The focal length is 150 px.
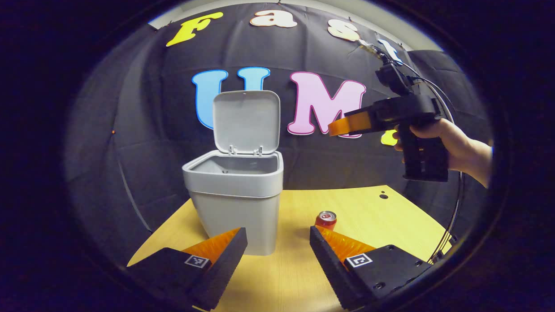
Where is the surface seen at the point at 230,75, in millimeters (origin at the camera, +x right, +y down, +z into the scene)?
(-196, -380, 488)

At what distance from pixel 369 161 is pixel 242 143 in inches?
26.73

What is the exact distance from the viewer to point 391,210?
0.498 m

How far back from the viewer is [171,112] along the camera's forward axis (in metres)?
0.526

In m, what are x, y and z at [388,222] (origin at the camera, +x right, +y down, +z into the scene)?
(0.483, 0.322, 0.419)

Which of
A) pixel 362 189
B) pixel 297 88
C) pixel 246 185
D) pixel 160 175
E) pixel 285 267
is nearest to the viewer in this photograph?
pixel 246 185

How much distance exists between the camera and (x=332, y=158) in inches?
26.63

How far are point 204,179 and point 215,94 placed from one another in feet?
1.488

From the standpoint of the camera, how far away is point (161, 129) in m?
0.553

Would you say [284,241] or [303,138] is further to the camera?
[303,138]

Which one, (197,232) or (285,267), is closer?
(285,267)

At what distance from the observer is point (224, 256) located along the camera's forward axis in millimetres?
75

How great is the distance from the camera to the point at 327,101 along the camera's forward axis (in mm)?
547

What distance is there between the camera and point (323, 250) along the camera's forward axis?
0.087m

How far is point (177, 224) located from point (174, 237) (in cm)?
7.5

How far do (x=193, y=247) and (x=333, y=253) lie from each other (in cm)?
11.1

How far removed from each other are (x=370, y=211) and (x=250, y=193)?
0.605m

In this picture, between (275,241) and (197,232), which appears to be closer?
(275,241)

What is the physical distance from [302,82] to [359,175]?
63.3 cm

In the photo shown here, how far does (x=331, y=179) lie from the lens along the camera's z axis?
29.26 inches

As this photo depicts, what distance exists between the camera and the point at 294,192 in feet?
2.442

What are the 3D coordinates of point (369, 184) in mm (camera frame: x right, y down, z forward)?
(593, 206, 767)

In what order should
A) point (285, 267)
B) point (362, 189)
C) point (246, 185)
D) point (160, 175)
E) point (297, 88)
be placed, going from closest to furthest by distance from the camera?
point (246, 185)
point (285, 267)
point (297, 88)
point (160, 175)
point (362, 189)
